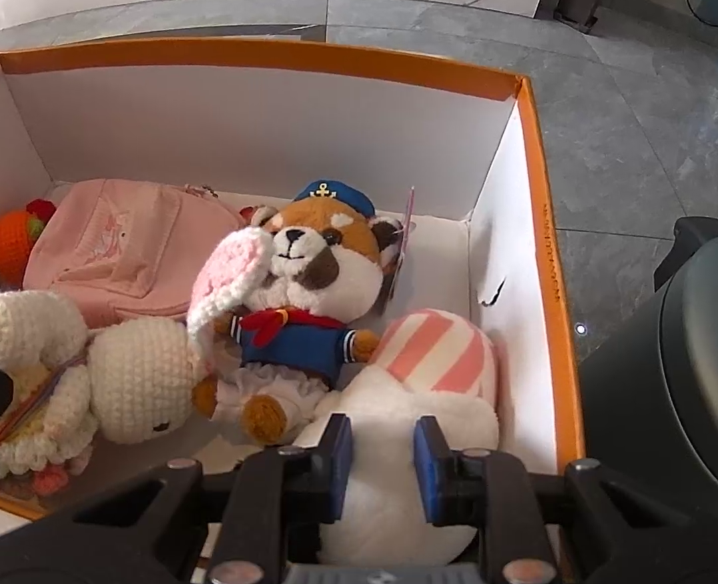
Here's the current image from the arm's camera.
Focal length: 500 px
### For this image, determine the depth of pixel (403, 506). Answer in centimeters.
11.7 centimeters

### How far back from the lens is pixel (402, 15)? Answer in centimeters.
122.2 centimeters

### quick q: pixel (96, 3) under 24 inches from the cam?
no

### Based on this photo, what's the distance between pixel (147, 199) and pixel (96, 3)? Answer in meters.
1.427 meters

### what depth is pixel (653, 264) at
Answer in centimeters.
84.8 centimeters

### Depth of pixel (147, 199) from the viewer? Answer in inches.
9.5 inches

